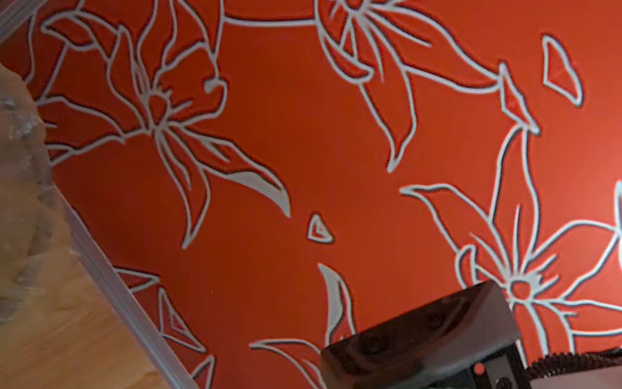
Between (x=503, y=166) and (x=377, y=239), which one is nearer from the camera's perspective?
(x=503, y=166)

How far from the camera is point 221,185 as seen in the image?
0.700 metres

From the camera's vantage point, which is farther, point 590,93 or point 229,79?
point 229,79

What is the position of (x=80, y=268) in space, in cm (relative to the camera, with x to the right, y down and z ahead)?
(-27.3, 9.0, 67.6)

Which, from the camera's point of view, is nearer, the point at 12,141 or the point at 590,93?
the point at 12,141

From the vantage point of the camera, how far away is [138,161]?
74.0cm

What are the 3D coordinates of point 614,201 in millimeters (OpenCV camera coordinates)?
(372, 5, 502)

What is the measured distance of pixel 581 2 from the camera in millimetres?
491

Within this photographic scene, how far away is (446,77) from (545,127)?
136 millimetres

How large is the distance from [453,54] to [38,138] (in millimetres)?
417

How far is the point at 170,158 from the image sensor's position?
2.365 ft

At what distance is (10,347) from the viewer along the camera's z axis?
1.854 ft

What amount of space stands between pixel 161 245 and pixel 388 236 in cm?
33.5

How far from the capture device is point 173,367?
2.463 ft

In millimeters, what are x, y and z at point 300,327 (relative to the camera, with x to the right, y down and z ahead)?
(-10, 182, 692)

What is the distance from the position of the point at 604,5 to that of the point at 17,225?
1.846 feet

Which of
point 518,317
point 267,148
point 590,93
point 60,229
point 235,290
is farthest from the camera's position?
point 235,290

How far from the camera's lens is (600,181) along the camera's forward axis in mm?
506

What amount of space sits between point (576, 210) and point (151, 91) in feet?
1.909

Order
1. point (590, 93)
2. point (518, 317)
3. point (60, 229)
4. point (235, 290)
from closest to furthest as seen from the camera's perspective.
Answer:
point (60, 229) < point (590, 93) < point (518, 317) < point (235, 290)

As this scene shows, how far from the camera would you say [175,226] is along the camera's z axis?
2.416 feet

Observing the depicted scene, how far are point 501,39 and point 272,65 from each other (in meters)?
0.292

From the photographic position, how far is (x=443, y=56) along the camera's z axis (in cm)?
56.0
